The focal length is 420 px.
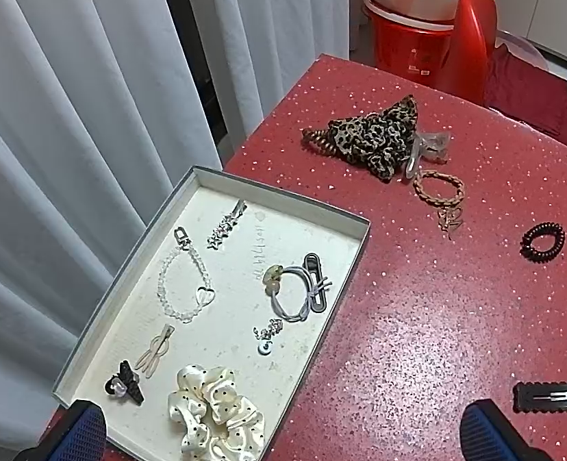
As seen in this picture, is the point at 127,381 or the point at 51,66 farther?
the point at 51,66

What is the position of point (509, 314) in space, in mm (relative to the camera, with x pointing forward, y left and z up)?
(374, -228, -78)

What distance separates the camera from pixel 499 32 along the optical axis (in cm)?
142.0

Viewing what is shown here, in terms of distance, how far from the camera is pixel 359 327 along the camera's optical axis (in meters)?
0.383

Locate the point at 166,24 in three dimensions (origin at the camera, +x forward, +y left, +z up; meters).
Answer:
(0.517, 0.158, 0.288)

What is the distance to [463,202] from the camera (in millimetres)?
450

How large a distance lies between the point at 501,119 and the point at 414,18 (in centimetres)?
73.8

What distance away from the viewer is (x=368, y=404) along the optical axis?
0.344 metres

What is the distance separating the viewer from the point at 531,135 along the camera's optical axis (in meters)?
0.505

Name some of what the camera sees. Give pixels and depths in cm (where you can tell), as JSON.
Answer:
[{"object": "red stool", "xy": [468, 51], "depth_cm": 76.6}, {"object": "braided bracelet", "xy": [440, 191]}, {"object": "cream dotted scrunchie", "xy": [218, 420], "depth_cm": 31.7}, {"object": "bead bracelet", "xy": [183, 287]}, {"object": "shallow white tray", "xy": [348, 256], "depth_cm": 42.2}, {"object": "black snap clip", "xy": [550, 396], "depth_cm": 31.8}]

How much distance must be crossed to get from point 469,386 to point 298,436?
164 millimetres

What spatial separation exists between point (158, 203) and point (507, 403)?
57.4 centimetres

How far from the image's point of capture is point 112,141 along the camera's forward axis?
0.544 metres

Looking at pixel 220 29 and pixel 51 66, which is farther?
pixel 220 29

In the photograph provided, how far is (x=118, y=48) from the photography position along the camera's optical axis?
49.0 centimetres

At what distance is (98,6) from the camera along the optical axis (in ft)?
1.408

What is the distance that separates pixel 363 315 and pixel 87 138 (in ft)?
1.239
